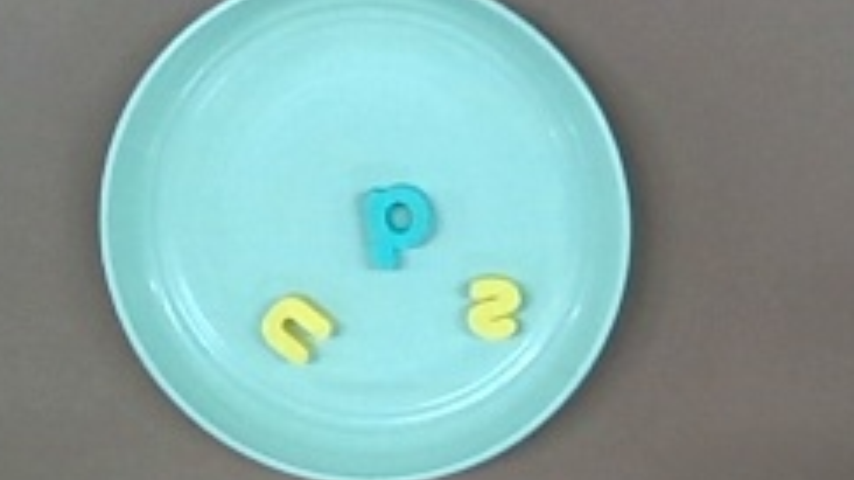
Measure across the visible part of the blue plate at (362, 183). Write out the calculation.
True size ≈ 19.7 cm
Edge pixels: (103, 225), (628, 225)
Apparent size = 628 − 103 = 525 px
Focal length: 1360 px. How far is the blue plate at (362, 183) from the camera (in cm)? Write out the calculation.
Depth = focal length × true size / apparent size = 1360 × 19.7 / 525 = 51.0 cm
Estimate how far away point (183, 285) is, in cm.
52.8
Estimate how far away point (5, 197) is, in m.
0.533
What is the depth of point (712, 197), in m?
0.527
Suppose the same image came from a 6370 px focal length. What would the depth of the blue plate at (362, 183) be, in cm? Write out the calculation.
Depth = focal length × true size / apparent size = 6370 × 19.7 / 525 = 239.0 cm
